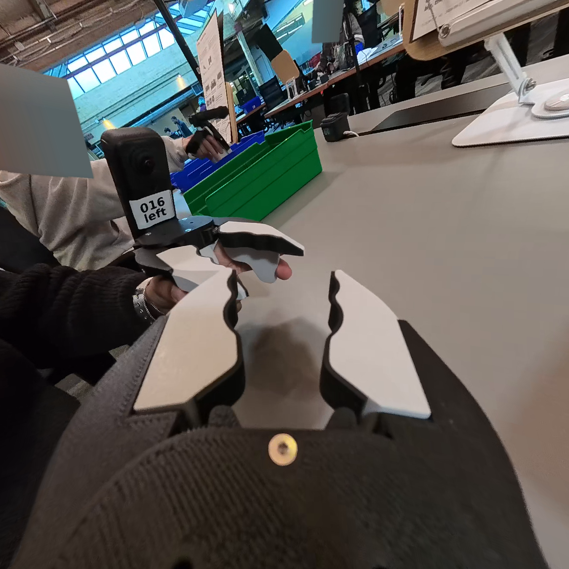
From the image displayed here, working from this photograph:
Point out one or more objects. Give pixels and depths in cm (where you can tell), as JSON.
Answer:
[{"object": "light sleeve", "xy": [77, 209], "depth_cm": 67.7}, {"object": "bracelet", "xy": [143, 305]}]

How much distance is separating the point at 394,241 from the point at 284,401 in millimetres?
213

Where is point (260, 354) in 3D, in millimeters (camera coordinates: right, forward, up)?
(-25, 254, -75)

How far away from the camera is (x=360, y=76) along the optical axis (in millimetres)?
1737

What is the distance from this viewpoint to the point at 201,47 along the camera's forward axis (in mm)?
1103

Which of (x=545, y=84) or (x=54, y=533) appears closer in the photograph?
(x=54, y=533)

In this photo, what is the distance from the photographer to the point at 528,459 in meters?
0.12

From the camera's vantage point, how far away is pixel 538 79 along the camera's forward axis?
0.39 m

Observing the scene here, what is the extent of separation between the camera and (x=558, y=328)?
0.15 metres

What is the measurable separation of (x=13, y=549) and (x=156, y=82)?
6.87 m

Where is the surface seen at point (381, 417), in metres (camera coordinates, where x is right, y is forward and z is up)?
(0.025, 0.062, -0.035)

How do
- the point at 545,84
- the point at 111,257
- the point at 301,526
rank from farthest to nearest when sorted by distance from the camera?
the point at 111,257
the point at 545,84
the point at 301,526

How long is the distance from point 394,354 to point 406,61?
2.26 m

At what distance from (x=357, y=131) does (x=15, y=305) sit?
0.78 m

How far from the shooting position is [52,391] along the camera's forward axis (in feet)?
0.89

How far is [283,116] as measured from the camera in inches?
115.17

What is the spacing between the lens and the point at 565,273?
17.4cm

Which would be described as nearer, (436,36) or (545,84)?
(436,36)
